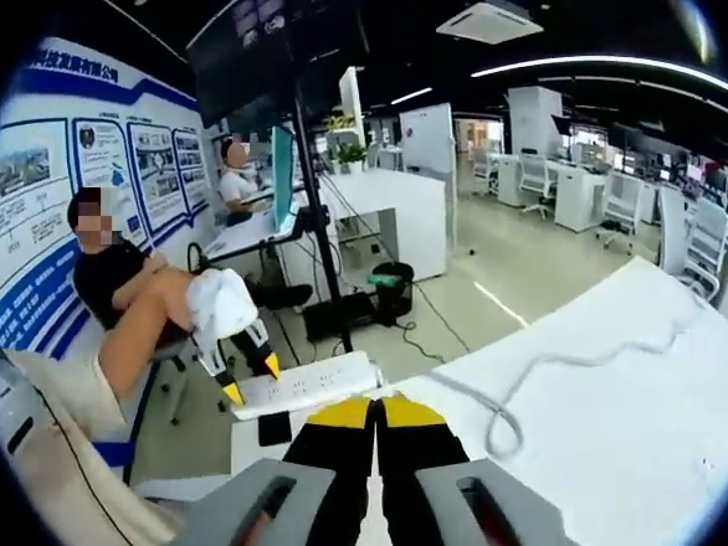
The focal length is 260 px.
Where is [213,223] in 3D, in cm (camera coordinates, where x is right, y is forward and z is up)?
(-224.1, 338.1, 73.5)

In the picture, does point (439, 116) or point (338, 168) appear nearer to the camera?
point (439, 116)

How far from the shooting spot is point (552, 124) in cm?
356.2

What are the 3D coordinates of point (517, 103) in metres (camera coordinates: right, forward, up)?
(3.072, 3.831, 3.510)

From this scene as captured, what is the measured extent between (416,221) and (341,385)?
1.556 meters

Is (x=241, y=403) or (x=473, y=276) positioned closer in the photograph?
(x=241, y=403)

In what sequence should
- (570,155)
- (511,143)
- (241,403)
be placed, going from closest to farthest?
(241,403) → (570,155) → (511,143)

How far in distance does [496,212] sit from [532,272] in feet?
5.688

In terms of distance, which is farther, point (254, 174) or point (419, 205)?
point (254, 174)

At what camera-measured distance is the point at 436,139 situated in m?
1.903

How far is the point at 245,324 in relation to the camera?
264mm

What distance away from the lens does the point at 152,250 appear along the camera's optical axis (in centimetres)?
168.2

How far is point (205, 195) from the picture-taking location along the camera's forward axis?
3205 millimetres

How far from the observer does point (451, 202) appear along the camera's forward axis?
6.522ft

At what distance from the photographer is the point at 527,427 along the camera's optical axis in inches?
9.37

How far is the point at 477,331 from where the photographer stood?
142.1 centimetres

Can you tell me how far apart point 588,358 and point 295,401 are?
467 millimetres

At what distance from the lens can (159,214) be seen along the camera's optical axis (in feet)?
6.115

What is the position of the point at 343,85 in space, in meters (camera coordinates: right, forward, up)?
(-0.290, 2.722, 2.414)

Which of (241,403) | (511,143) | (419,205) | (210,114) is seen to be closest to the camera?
(241,403)

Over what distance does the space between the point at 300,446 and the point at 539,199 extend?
13.086ft

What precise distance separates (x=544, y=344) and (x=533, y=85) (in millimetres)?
5648

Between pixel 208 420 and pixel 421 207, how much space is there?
1.885 m
